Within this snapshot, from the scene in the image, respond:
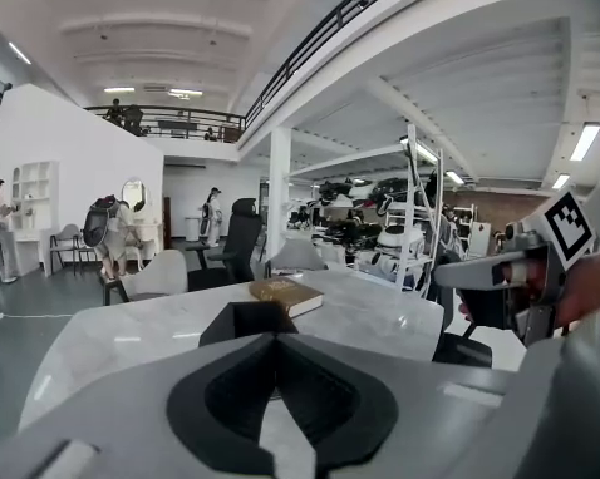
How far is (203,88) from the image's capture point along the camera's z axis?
5700 millimetres

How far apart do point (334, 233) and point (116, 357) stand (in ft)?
6.350

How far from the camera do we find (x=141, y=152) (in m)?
2.445

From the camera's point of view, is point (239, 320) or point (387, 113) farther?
point (387, 113)

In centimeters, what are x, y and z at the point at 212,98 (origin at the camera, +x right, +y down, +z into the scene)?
(-337.0, -582.4, 618.1)

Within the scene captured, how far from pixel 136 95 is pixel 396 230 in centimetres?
897.9

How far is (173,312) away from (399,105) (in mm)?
2914

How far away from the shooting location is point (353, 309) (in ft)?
2.087

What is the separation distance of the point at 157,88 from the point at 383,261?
8.830m

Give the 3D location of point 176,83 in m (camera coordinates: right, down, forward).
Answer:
(-4.407, -5.965, 4.997)

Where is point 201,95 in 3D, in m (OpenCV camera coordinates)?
(-3.734, -5.809, 5.874)

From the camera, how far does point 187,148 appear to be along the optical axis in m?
3.918

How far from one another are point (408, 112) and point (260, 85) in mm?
4980

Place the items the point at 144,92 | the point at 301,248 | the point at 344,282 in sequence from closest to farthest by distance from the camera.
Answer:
the point at 344,282 < the point at 301,248 < the point at 144,92

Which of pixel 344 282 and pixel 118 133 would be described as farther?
pixel 118 133

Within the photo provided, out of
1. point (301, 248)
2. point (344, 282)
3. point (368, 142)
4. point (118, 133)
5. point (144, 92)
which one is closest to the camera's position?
point (344, 282)

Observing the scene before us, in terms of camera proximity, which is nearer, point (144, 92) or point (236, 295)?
point (236, 295)

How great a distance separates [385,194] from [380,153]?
13.47 inches

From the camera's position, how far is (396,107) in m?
2.009

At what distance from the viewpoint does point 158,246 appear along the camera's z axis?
2563 mm

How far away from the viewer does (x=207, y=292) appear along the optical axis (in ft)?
2.120

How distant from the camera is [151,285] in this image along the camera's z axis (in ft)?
2.950

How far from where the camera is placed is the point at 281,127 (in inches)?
109.07
